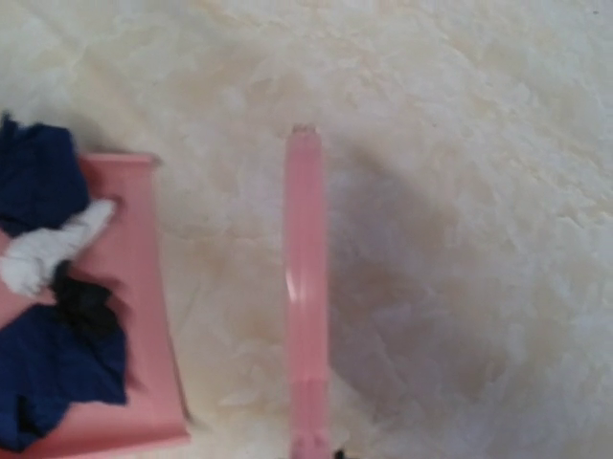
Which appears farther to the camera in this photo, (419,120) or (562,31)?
(562,31)

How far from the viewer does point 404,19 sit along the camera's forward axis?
0.328 m

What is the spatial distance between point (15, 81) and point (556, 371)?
0.374 m

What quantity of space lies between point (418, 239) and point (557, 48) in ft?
0.765

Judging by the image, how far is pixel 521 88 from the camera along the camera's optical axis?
0.344m

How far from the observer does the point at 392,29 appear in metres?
0.322

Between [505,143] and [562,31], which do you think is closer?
[505,143]

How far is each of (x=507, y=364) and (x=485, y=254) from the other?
0.231 ft

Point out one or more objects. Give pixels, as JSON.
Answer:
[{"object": "pink brush", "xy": [305, 288]}]

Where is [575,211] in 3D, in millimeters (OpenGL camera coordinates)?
(200, 13, -330)

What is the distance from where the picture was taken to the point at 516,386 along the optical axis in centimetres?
28.2

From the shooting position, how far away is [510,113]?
33.4 centimetres

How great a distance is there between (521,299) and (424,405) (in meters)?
0.097

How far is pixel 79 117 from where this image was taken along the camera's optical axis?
24.7 centimetres

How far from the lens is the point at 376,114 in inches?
11.81

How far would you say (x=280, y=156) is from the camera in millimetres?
275

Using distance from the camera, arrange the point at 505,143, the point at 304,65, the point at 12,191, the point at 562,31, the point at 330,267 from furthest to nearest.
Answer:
the point at 562,31, the point at 505,143, the point at 304,65, the point at 330,267, the point at 12,191

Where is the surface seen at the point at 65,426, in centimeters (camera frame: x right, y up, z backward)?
(-10.9, -9.1, -20.4)
